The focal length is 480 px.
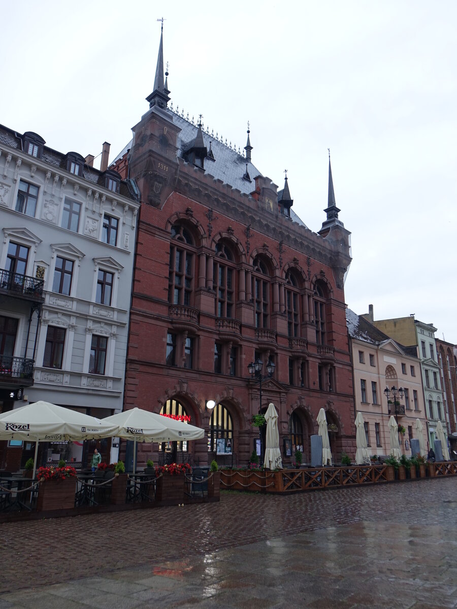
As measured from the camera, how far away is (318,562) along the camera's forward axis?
27.1ft

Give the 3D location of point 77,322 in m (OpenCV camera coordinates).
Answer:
(-7.58, 0.90, 24.09)

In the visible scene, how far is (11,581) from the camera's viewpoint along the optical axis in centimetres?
730

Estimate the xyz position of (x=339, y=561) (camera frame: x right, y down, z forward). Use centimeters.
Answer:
(193, 447, 836)

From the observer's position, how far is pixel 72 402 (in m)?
23.1

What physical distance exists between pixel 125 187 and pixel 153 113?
5.18 metres

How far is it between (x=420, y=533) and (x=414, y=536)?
0.48 m

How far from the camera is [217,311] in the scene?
1230 inches

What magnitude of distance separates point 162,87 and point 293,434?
2609 cm

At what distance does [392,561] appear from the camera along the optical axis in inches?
329

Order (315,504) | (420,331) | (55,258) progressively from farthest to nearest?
(420,331), (55,258), (315,504)

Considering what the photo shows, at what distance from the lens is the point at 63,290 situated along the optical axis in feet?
78.9

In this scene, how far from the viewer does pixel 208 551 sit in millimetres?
9297

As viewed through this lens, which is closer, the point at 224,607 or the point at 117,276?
the point at 224,607

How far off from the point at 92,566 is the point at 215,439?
71.5 feet

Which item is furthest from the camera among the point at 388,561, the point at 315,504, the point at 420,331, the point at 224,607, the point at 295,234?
the point at 420,331

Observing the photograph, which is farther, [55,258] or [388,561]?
[55,258]

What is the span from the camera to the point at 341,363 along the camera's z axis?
1591 inches

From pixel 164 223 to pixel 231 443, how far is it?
14396 mm

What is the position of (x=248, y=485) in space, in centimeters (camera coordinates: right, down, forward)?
(86, 802, 2120)

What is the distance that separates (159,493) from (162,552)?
7584 millimetres

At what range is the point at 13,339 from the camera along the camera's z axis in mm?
21625

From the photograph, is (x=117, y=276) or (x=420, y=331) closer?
(x=117, y=276)
